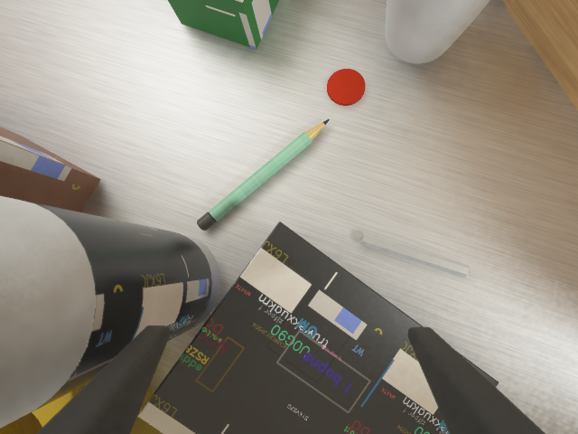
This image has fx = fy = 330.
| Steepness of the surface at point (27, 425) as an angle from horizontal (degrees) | 90 |
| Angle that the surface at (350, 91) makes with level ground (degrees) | 0 |
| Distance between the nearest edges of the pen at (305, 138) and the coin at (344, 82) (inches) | 0.5 |
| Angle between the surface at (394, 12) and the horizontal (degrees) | 83 |
